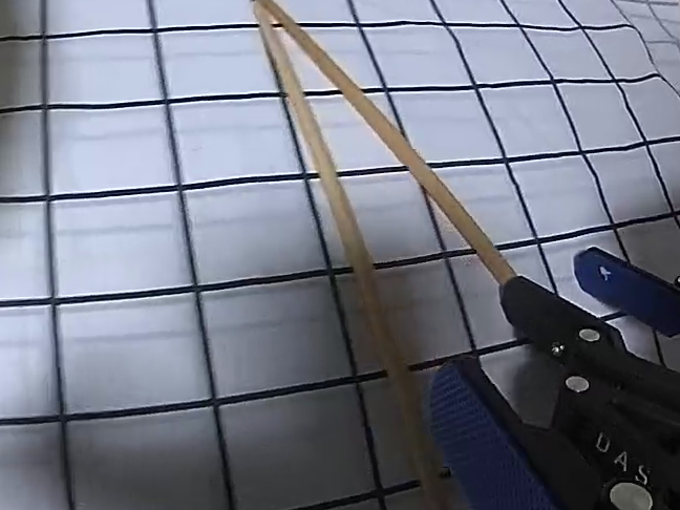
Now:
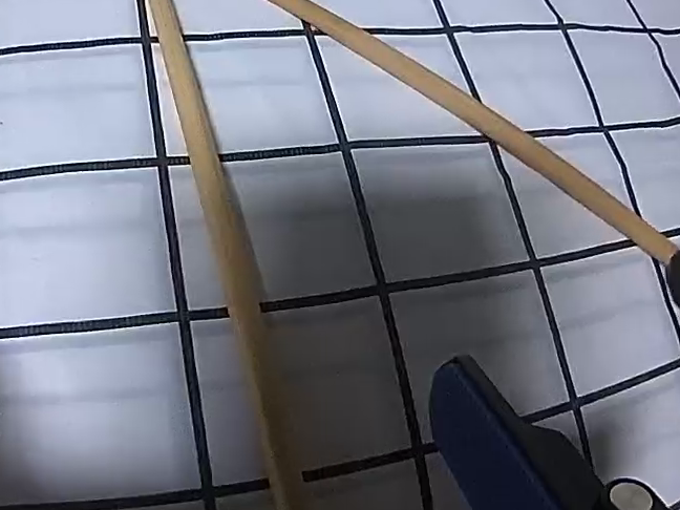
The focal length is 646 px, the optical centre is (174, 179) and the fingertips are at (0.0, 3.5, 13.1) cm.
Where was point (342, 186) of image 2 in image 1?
[415, 193]
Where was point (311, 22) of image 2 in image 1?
[385, 83]
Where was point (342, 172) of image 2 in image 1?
[415, 184]
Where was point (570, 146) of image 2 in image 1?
[559, 165]
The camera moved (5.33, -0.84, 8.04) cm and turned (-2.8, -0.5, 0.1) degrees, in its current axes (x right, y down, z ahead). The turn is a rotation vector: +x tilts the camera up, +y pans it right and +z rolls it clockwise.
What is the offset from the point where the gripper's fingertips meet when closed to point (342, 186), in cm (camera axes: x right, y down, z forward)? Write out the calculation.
Match in image 1: (415, 193)
Lens distortion: too large to triangulate
Depth by eye ≈ 15.8 cm
Right of the camera = (x - centre x) * depth / focal length = (342 - 174) * 15.8 / 646 = 4.1 cm
Down from the camera = (y - centre y) * depth / focal length = (186 - 179) * 15.8 / 646 = 0.2 cm
Offset = (right, down, depth) - fingertips = (4.1, 0.2, 15.8) - (0.0, 3.5, 13.1) = (4.1, -3.3, 2.7) cm
Would closing now pinch that exact spot? no
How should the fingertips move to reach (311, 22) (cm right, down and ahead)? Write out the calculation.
Match in image 1: (385, 83)
Lens distortion: too large to triangulate
Depth by eye ≈ 18.2 cm
Right of the camera ≈ 4.0 cm
Down from the camera ≈ -4.6 cm
Offset = (right, down, depth) - fingertips = (4.0, -4.6, 18.2) - (0.0, 3.5, 13.1) = (4.0, -8.1, 5.1) cm
Would closing now pinch that exact spot? no
